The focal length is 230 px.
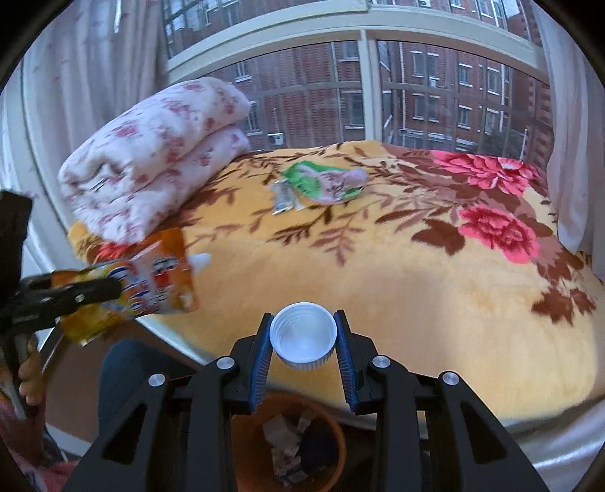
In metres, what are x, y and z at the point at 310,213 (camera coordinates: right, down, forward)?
(0.010, -0.093, 0.431)

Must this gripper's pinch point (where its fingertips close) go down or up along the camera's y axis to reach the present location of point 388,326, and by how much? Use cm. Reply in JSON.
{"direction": "down", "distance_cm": 3.0}

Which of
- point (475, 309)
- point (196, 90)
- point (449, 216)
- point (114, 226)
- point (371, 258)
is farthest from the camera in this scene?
point (196, 90)

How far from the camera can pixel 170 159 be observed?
18.03 inches

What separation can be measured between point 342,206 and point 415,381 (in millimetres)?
396

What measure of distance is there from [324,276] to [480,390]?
23.0 centimetres

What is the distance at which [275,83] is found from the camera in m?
0.70

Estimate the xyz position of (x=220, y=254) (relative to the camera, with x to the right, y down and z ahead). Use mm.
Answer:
(-134, -13, 354)

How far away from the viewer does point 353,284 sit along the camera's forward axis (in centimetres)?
27.6

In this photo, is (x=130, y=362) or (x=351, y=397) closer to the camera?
(x=351, y=397)

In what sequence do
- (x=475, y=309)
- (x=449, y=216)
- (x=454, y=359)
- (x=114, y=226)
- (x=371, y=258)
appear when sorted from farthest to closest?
(x=114, y=226) → (x=449, y=216) → (x=371, y=258) → (x=475, y=309) → (x=454, y=359)

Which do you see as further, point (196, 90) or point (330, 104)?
point (330, 104)

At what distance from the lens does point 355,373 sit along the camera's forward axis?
77 mm

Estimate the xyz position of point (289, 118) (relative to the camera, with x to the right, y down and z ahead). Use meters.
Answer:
(-0.063, -0.576, 0.801)

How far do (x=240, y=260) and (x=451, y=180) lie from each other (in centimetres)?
53.4

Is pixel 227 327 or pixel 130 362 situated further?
pixel 130 362

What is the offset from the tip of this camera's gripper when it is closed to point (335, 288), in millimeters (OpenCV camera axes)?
(36, -6, 145)

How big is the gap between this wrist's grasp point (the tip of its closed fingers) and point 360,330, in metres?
0.12

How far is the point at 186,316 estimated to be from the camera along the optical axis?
0.28m

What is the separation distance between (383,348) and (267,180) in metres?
0.48

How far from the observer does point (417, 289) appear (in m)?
0.26

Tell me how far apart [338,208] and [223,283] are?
255mm

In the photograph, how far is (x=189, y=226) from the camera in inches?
18.53

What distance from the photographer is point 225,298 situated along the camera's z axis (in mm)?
285

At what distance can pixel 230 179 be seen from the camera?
58.6 centimetres

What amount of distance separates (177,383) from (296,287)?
0.22 m

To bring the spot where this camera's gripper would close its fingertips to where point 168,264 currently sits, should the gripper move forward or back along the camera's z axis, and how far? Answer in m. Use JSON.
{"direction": "forward", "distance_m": 0.047}
